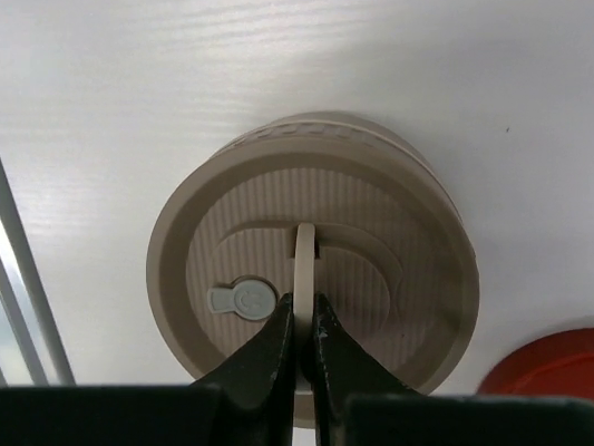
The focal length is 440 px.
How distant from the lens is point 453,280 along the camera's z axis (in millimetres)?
140

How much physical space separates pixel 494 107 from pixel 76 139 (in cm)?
18.6

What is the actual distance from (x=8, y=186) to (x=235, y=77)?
0.134m

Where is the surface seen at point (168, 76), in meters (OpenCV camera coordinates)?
(-0.055, -0.062, 0.191)

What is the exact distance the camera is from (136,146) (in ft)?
0.673

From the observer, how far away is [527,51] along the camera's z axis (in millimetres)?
164

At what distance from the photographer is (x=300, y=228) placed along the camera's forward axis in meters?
0.140

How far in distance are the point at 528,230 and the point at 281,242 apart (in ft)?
0.383

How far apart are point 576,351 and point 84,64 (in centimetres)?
25.7

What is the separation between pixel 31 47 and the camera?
19.6 cm

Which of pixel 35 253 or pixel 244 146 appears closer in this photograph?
pixel 244 146

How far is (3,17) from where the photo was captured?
193mm

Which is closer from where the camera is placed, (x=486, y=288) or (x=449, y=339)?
(x=449, y=339)

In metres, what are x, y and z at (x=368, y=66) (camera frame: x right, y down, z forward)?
(0.029, -0.062, 0.175)

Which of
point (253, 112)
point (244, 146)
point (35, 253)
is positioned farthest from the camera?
point (35, 253)

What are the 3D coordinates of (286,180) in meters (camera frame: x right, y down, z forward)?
(-0.003, -0.013, 0.137)

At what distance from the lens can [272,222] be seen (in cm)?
14.3

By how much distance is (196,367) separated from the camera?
0.161m

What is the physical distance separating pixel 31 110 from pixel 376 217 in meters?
0.170

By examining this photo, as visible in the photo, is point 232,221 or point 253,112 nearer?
point 232,221

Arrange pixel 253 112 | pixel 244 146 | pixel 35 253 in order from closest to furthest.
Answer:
pixel 244 146, pixel 253 112, pixel 35 253

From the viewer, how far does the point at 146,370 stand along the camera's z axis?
257mm

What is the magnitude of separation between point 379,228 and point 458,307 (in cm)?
3.8
